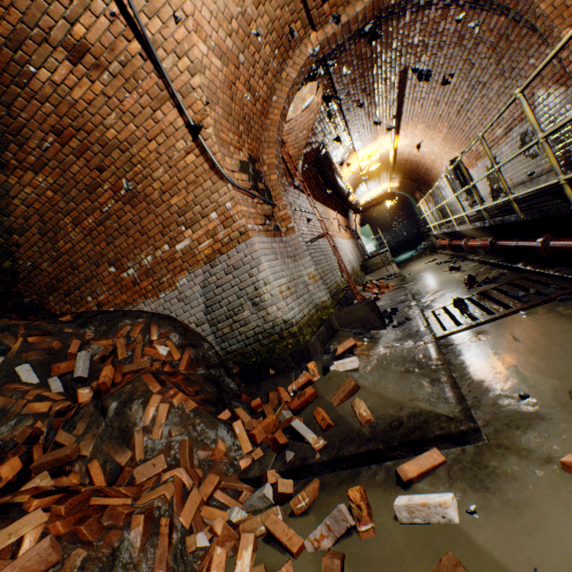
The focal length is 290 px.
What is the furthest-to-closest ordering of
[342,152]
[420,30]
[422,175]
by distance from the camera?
[422,175]
[342,152]
[420,30]

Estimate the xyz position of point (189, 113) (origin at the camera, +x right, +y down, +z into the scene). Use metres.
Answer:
(-1.14, -2.05, 3.39)

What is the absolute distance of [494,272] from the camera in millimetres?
5543

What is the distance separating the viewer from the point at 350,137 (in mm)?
8648

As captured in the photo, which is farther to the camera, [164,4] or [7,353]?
[7,353]

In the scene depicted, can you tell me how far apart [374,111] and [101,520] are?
9242 mm

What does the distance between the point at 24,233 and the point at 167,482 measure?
180 inches

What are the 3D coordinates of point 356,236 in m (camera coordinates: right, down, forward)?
(4.09, -2.89, 16.69)

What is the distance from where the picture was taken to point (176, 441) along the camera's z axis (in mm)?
2652

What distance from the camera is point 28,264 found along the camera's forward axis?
481cm

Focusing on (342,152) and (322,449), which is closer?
(322,449)

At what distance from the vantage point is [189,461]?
2.59 m

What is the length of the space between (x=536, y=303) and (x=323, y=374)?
8.59ft

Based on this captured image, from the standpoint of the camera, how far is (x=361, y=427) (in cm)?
241

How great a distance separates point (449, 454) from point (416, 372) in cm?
103

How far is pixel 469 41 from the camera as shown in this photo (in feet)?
16.3

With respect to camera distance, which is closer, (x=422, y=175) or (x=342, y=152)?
(x=342, y=152)

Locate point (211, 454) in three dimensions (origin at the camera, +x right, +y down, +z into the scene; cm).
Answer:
(-70, 158, 269)

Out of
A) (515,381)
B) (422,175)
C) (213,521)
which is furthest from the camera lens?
(422,175)

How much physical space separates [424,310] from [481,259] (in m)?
2.54

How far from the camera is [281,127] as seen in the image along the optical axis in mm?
4875

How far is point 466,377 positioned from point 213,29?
14.5 ft

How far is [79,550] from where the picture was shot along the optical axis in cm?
167
